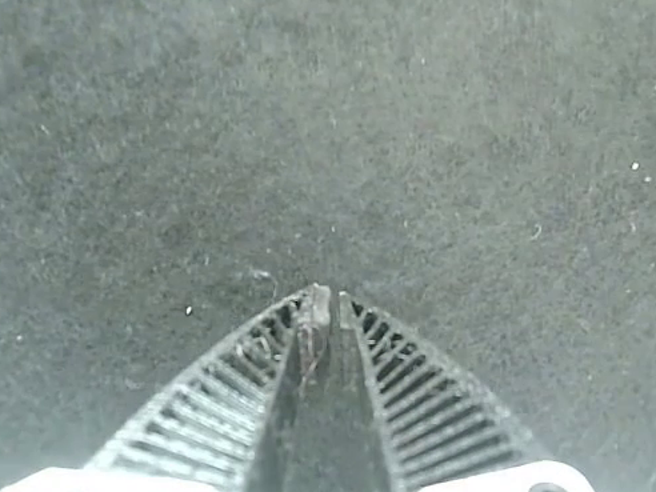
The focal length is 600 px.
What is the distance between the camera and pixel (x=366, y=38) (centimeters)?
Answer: Approximately 16.8 centimeters
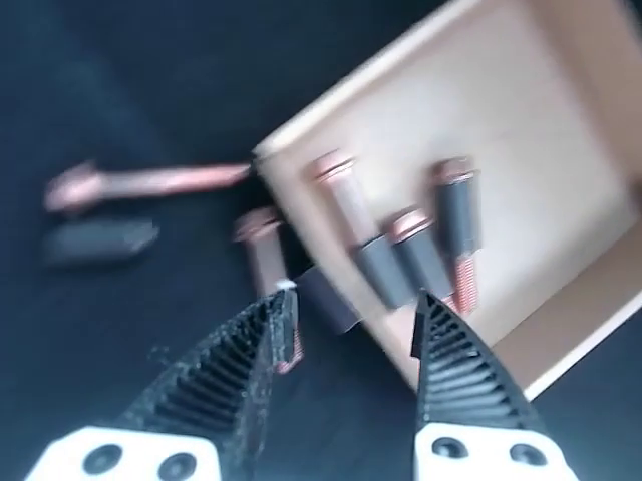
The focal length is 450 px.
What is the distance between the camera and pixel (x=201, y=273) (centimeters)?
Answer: Approximately 21.9 centimeters
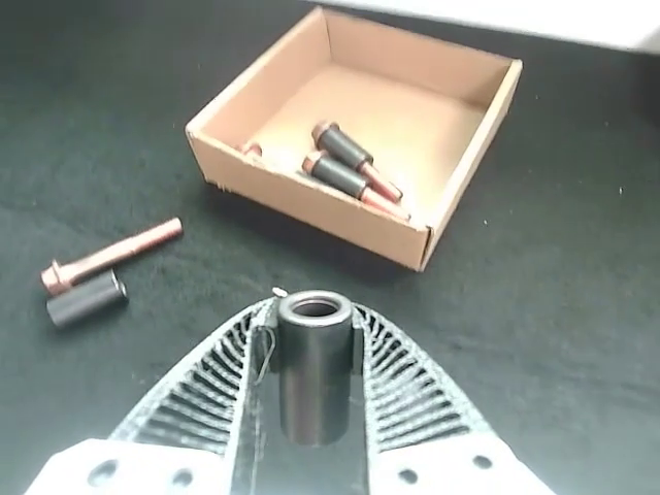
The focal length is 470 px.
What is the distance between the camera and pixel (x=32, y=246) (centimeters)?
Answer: Approximately 30.2 centimeters
